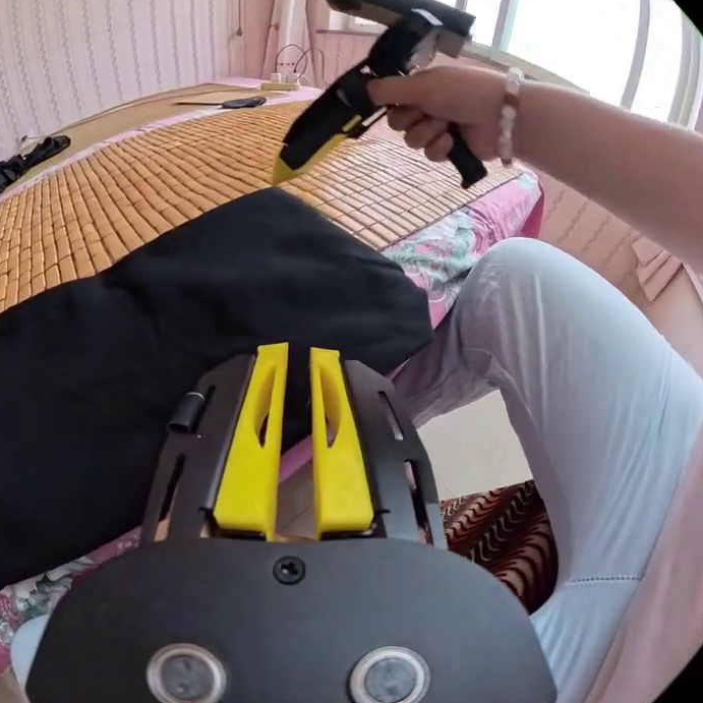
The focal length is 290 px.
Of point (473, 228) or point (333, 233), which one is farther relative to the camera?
point (473, 228)

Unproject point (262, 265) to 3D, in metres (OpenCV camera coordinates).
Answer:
(-0.094, -0.095, 0.292)

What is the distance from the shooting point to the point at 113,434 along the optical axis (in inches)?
6.45

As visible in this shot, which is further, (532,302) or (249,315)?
(532,302)

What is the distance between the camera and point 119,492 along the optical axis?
0.148 meters

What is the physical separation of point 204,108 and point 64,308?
1151 millimetres

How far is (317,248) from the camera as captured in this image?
0.322 m

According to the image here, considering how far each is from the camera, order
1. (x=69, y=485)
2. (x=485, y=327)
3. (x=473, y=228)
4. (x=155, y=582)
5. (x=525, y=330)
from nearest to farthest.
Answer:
(x=155, y=582) < (x=69, y=485) < (x=525, y=330) < (x=485, y=327) < (x=473, y=228)

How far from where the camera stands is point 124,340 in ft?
0.664

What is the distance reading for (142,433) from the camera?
6.85 inches

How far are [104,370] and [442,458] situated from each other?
3.235 ft

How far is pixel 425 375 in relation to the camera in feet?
1.696

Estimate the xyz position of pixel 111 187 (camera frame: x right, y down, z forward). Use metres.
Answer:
(-0.493, -0.355, 0.401)

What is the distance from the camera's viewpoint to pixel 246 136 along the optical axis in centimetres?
59.9

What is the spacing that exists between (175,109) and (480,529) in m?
1.644

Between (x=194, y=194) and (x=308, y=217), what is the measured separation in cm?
24.5

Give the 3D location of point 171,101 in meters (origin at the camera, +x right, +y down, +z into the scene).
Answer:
(-0.862, -1.314, 0.925)

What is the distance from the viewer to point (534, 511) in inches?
10.84

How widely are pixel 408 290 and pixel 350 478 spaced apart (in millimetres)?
280

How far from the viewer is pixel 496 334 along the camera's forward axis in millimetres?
349

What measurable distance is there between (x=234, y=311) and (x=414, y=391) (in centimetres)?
40.0

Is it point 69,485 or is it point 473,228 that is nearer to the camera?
point 69,485

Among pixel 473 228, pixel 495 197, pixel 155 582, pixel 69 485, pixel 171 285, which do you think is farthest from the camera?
pixel 495 197
